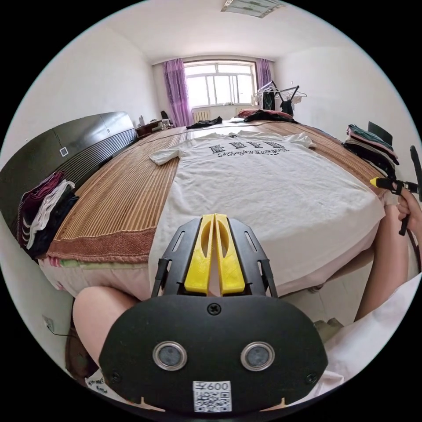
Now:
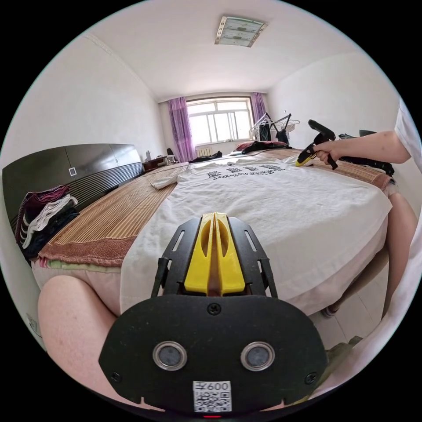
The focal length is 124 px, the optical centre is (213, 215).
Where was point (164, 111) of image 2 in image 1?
[158, 73]
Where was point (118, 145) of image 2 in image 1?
[108, 113]
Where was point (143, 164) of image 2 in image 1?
[136, 130]
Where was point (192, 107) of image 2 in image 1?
[189, 69]
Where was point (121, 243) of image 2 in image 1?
[141, 237]
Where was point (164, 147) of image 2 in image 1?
[157, 110]
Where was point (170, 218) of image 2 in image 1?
[184, 207]
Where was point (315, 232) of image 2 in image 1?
[312, 234]
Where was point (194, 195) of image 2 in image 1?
[202, 177]
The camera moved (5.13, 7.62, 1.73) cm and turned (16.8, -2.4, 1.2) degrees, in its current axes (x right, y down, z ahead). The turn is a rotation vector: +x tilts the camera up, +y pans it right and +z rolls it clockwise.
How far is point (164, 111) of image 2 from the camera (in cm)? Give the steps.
Match in image 1: (158, 73)
Lens distortion: too large to triangulate
Depth ≈ 429.2 cm
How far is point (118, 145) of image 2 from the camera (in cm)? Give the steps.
Match in image 1: (108, 113)
Lens distortion: too large to triangulate
Depth ≈ 205.5 cm
